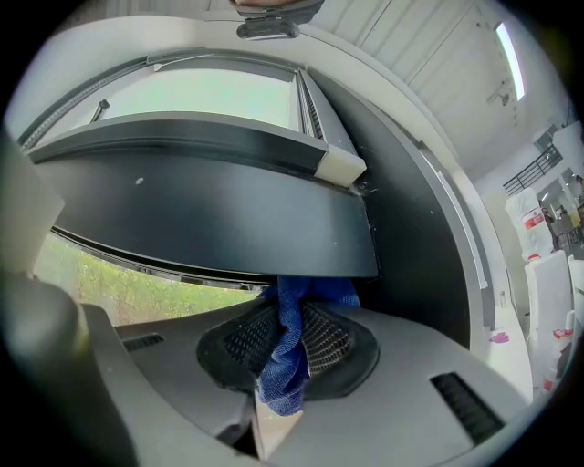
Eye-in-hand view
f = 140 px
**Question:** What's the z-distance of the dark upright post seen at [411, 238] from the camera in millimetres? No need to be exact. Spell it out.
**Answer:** Sixty-four millimetres.

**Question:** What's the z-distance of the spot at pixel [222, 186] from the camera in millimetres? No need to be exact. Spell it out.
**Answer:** Sixty-seven millimetres.

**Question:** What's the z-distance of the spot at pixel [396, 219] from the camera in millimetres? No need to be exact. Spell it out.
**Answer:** Seventy-five millimetres.

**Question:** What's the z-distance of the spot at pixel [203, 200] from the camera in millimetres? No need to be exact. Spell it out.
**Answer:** Sixty-one millimetres.

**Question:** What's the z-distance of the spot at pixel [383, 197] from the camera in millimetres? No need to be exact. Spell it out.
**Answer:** Eighty-five millimetres.

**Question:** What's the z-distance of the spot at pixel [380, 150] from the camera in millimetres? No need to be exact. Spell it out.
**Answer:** Eighty-nine millimetres.

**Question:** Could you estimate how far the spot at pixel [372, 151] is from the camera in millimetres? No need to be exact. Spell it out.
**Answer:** Ninety-six millimetres.

